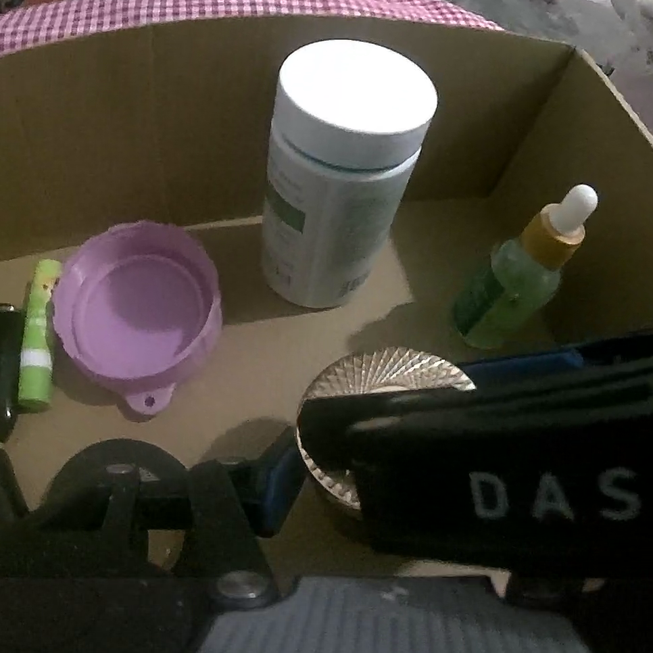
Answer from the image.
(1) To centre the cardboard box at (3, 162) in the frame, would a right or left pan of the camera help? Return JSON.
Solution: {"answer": "left"}
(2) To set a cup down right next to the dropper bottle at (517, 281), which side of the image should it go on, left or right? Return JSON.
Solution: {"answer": "right"}
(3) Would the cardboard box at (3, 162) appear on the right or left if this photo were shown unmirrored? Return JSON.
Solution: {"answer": "left"}
